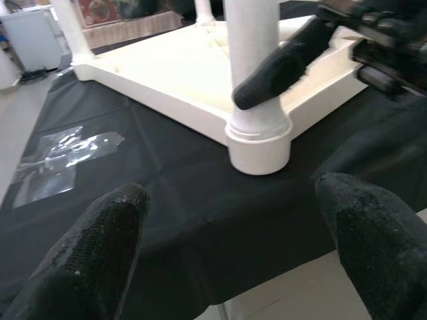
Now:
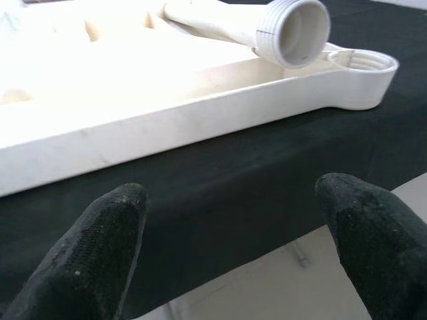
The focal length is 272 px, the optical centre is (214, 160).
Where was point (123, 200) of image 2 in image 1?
on the gripper
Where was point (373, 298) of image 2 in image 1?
on the gripper
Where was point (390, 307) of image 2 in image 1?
on the gripper
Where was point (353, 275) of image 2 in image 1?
on the gripper
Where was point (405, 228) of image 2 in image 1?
on the gripper
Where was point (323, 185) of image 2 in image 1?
on the gripper
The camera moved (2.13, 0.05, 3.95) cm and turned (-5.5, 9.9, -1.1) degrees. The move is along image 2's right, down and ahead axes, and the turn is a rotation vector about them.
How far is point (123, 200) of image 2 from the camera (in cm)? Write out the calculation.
Match in image 1: it moves with the camera, so can't triangulate
Depth by eye ≈ 8.2 cm
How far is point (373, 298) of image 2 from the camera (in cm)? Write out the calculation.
Match in image 1: it moves with the camera, so can't triangulate
Depth by eye ≈ 6.9 cm
